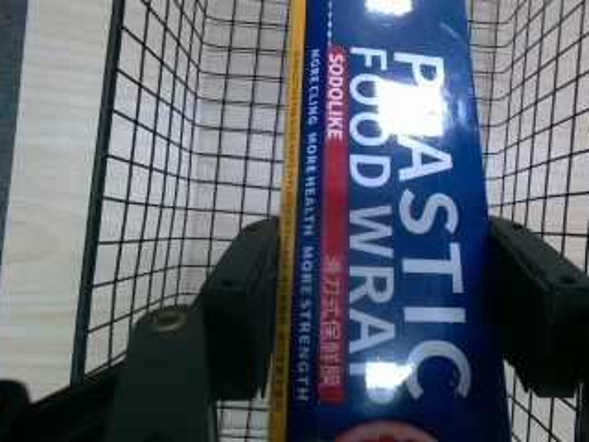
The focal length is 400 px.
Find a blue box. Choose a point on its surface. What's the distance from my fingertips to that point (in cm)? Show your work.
Where the fingertips would meet: at (376, 247), depth ≈ 11.4 cm
Blue box: at (394, 240), depth ≈ 7.7 cm
Ahead = object depth − fingertip depth = 7.7 − 11.4 = -3.7 cm
Right of the fingertips ≈ 0.0 cm
Down from the fingertips ≈ -0.4 cm
Straight-line distance = √(ahead² + right² + down²) = √((-3.7)² + 0.0² + (-0.4)²) = 3.7 cm
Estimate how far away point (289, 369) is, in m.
0.07
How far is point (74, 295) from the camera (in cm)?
18.6
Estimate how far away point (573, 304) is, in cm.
6.8
